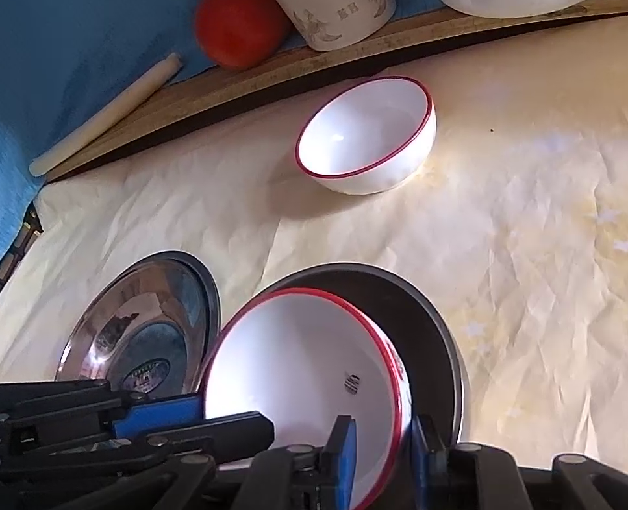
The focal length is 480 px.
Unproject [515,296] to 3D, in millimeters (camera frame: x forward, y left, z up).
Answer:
(207, -92, -18)

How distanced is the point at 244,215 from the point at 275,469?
11.04 inches

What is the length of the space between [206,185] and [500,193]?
25.3cm

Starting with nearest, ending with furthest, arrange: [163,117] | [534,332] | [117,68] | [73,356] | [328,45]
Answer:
1. [534,332]
2. [328,45]
3. [73,356]
4. [163,117]
5. [117,68]

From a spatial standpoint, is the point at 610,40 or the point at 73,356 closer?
the point at 610,40

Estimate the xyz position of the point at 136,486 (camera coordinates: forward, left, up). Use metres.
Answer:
(0.077, 0.034, -0.041)

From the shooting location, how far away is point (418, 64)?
0.313m

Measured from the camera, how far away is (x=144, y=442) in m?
0.154

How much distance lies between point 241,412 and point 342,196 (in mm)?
170

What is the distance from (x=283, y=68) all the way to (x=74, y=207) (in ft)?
1.173

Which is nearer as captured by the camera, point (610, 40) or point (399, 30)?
point (610, 40)

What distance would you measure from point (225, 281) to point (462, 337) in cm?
17.1

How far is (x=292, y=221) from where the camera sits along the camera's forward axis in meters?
0.320

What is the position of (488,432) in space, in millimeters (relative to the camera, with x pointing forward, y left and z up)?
(179, -71, -73)

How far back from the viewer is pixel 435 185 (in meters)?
0.275

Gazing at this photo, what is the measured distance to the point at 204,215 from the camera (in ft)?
1.266

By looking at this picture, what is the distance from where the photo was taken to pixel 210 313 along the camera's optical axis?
268mm

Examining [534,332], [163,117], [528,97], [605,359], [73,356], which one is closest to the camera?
[605,359]

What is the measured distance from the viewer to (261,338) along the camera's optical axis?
7.08 inches

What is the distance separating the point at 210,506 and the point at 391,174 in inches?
8.59

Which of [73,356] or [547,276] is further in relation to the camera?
[73,356]

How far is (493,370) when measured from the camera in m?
0.193

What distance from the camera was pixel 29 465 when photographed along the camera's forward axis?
128mm
